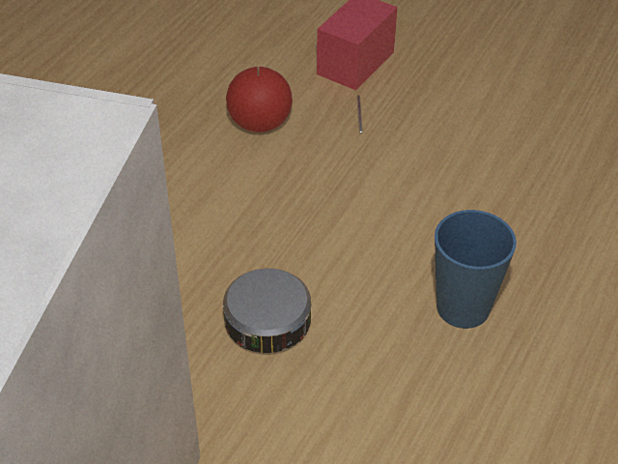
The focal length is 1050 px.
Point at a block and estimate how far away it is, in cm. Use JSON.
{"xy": [355, 42], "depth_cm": 124.3}
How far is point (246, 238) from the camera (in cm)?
111.6
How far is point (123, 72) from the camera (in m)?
1.31
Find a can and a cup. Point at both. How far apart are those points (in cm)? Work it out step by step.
Can: pixel (266, 310), depth ≈ 100.2 cm
Cup: pixel (476, 247), depth ≈ 103.0 cm
Gap across the image ≈ 21.2 cm
Depth gap = 103.0 - 100.2 = 2.8 cm
Distance = √(gap across the image² + depth gap²) = √(21.2² + 2.8²) = 21.4 cm
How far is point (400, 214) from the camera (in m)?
1.14
